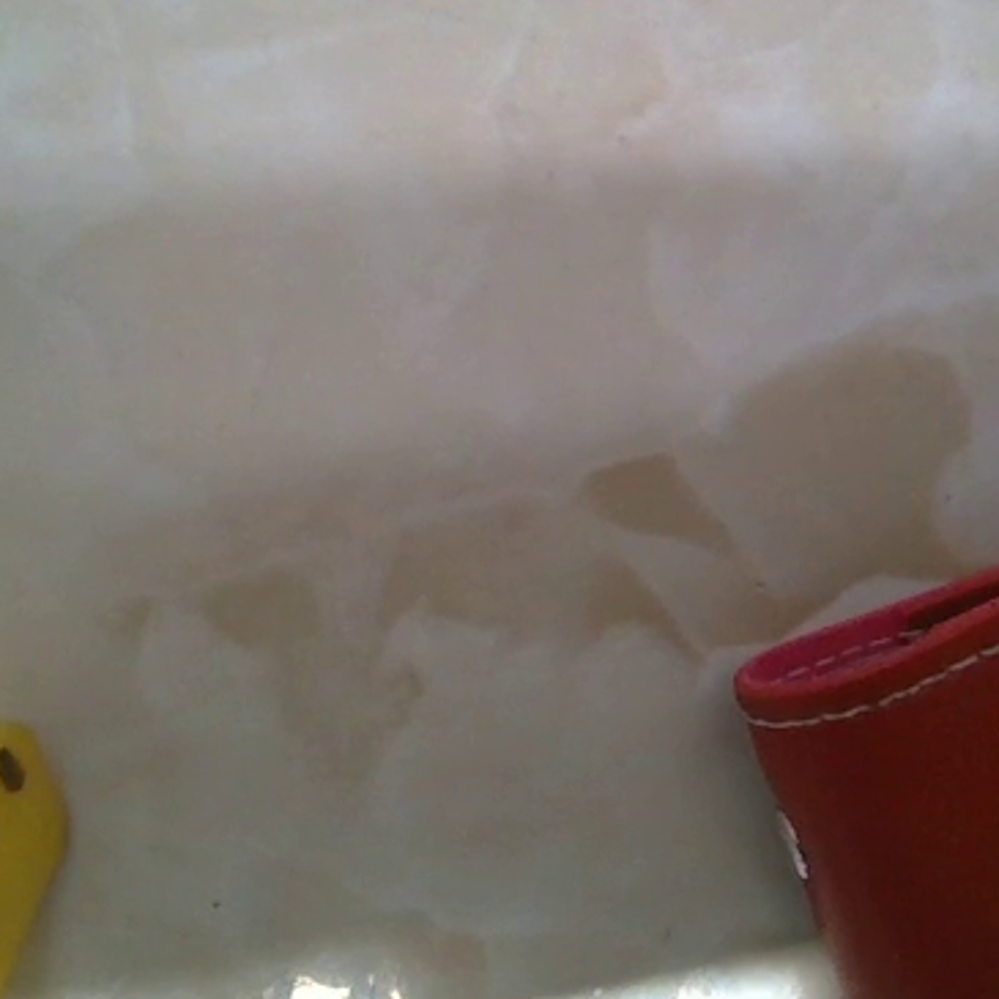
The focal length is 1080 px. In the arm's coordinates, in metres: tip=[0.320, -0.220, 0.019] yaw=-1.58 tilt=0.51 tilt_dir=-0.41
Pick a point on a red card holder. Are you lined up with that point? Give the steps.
Red card holder: at (945, 732)
Where the gripper would land: (556, 757)
Offset right in the image ≈ 0.030 m
Offset up in the image ≈ 0.005 m
Image right, in the arm's axes = (cos(yaw), sin(yaw)) = (cos(-1.58), sin(-1.58)) = (-0.009, -1.000)
Image up, in the arm's axes = (-sin(yaw), cos(yaw)) = (1.000, -0.009)
Move = offset right * image right + offset up * image up = 0.030 * (-0.009, -1.000) + 0.005 * (1.000, -0.009) = (0.005, -0.030) m
Target = tip + move = (0.320, -0.220) + (0.005, -0.030) = (0.325, -0.250) m
Distance to move = sqrt(0.005^2 + (-0.030)^2) = 0.030 m
Lined up (within 0.02 m)? 0.030 >= 0.02, so no
